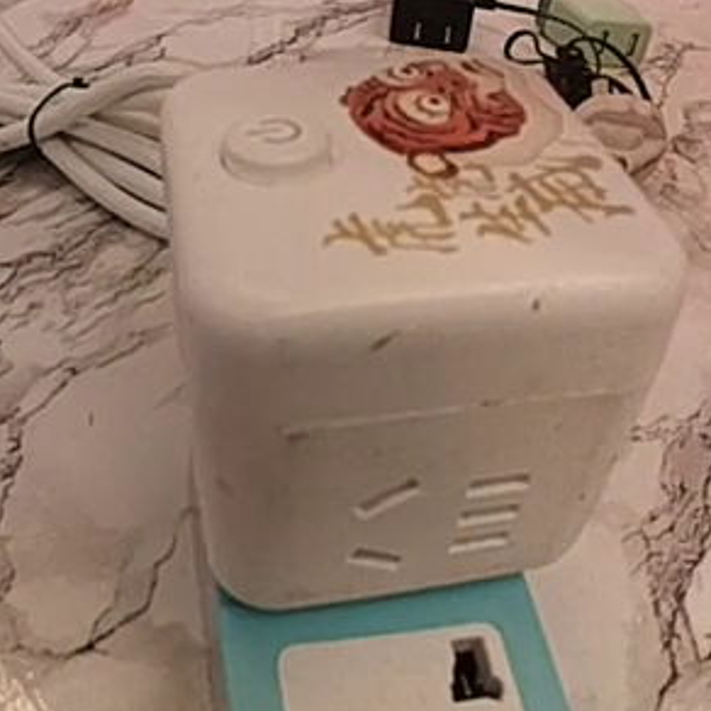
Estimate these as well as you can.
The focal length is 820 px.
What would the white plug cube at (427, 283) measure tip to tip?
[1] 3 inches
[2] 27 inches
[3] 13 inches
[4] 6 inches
1

